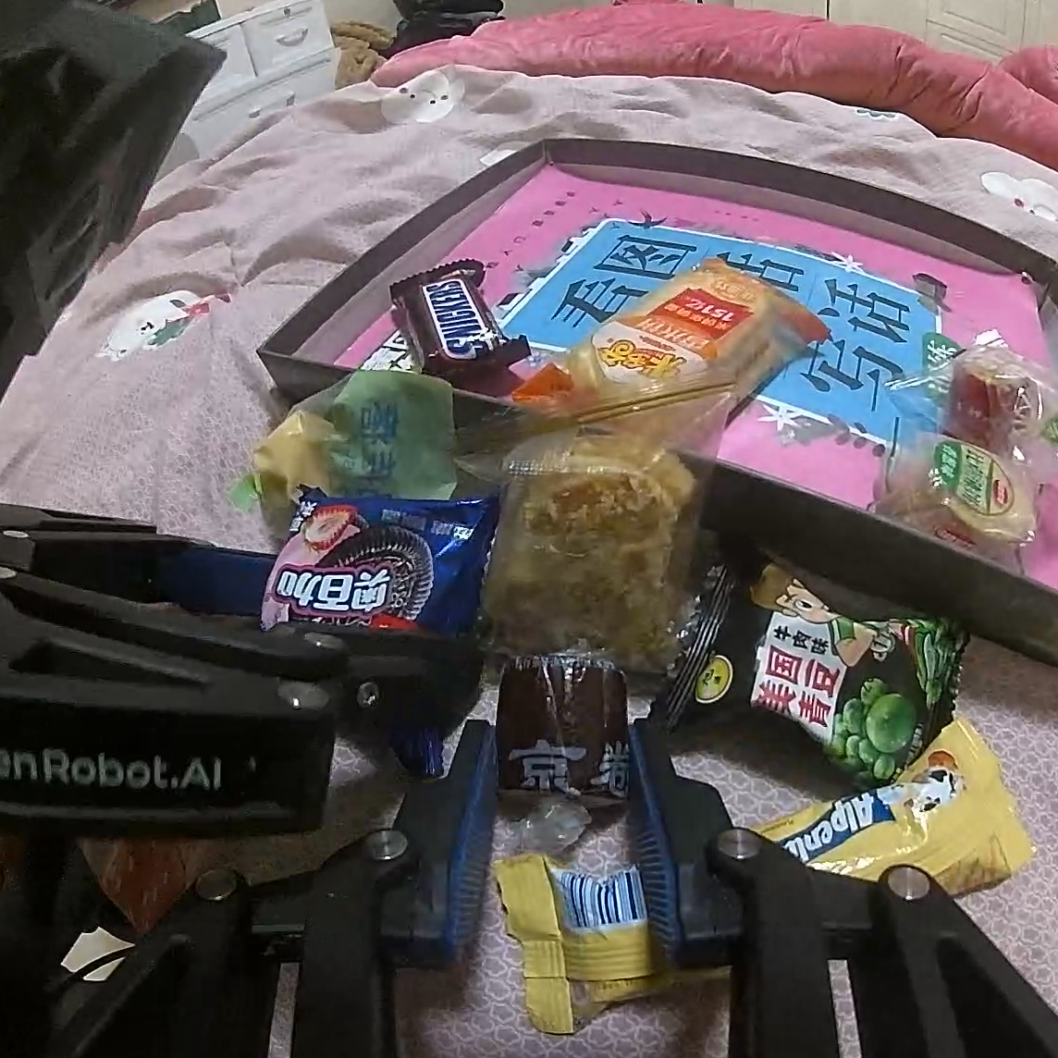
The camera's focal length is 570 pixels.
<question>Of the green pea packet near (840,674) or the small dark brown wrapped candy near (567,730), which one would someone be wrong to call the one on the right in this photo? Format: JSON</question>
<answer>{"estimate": "the small dark brown wrapped candy"}</answer>
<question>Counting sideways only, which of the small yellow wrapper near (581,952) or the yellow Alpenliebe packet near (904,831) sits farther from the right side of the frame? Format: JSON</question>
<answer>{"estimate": "the small yellow wrapper"}</answer>
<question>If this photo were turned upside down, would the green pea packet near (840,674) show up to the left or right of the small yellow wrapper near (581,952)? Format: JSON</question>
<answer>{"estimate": "left"}</answer>
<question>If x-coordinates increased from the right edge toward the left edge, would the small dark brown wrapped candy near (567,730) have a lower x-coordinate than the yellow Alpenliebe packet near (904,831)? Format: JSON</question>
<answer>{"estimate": "no"}</answer>
